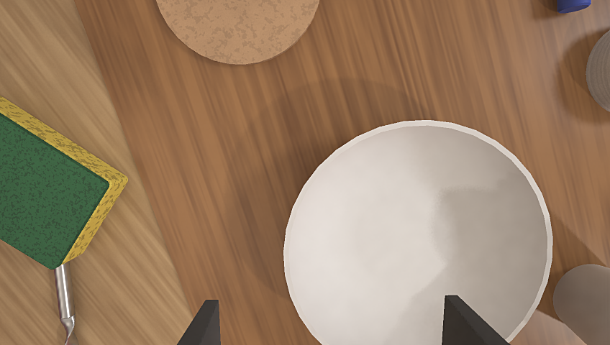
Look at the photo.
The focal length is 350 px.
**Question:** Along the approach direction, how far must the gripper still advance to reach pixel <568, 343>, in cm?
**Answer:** 11.9 cm

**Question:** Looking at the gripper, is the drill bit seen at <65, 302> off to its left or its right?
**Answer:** left

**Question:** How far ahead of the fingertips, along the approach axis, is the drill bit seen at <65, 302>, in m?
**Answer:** 0.122 m

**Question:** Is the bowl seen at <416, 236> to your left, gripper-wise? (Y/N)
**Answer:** N

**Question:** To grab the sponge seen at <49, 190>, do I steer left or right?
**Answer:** left

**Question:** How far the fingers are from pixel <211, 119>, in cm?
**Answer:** 15.9 cm

